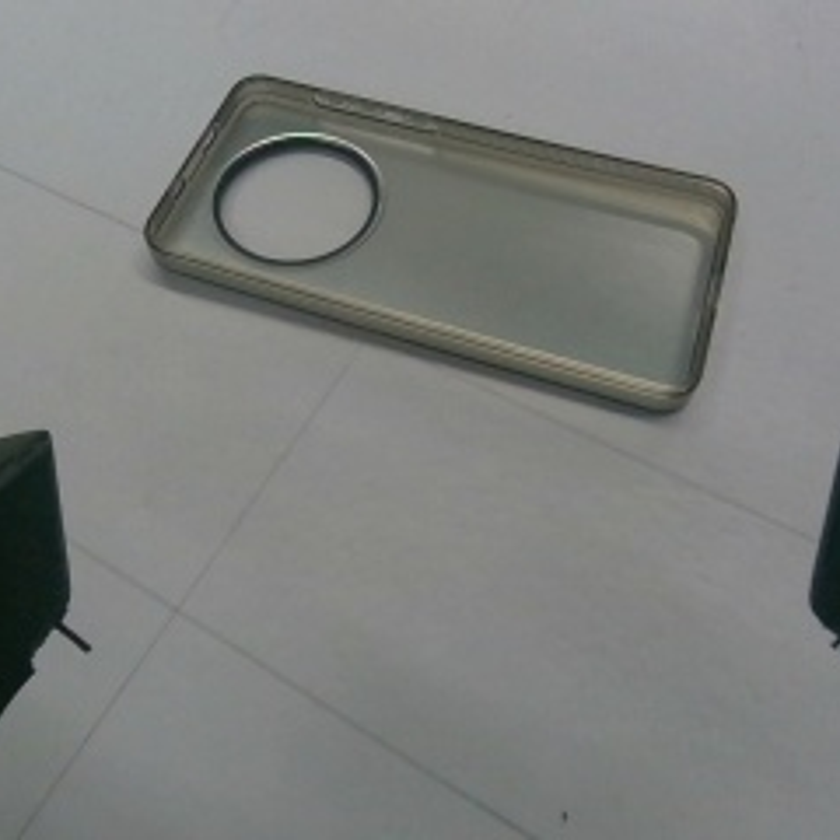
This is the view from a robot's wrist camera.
Taking its longest dimension, the phone case at (449, 239) measures about 17.5 cm.
From where the picture was taken, the phone case at (449, 239) is about 23.8 cm away.
